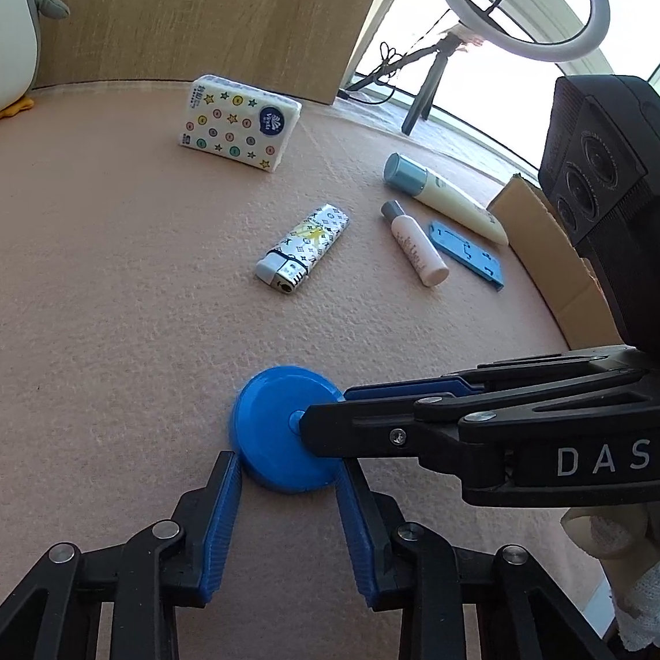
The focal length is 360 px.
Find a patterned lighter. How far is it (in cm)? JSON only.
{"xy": [304, 247], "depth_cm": 18.0}
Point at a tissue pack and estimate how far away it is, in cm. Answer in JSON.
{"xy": [240, 123], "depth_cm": 19.1}
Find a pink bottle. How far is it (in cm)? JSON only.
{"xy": [413, 244], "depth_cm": 21.4}
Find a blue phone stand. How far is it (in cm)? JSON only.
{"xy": [465, 253], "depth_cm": 25.5}
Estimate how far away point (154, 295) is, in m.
0.149
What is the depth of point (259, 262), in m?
0.166
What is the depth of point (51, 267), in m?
0.136
